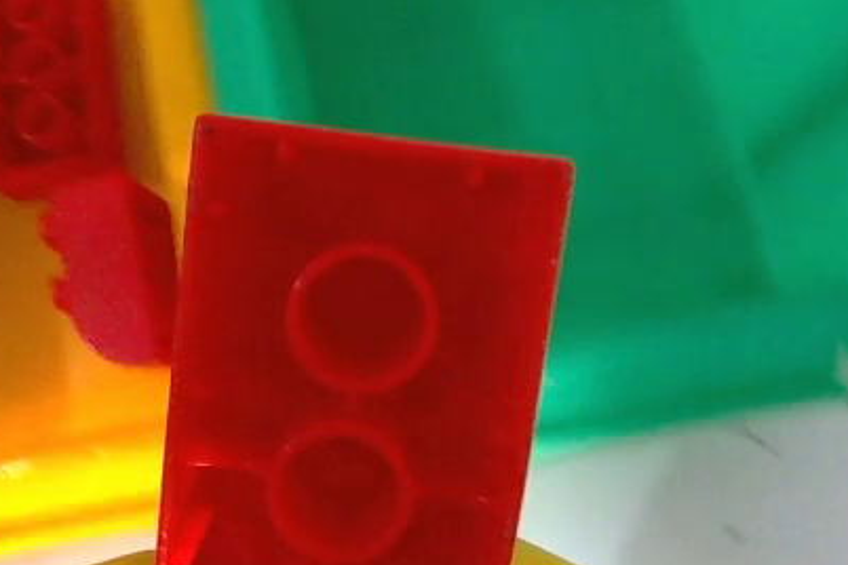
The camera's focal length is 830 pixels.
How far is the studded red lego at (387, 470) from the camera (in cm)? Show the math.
Physical span ≈ 3.0 cm
Endpoints: (168, 443), (521, 487)
Span in the image = √((521 - 168)² + (487 - 443)²) = 356 px
Depth = focal length · physical span / span in the image = 830 · 3.0 / 356 = 7.0 cm
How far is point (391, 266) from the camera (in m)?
0.068
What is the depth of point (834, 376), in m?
0.161
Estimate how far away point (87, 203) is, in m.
0.194
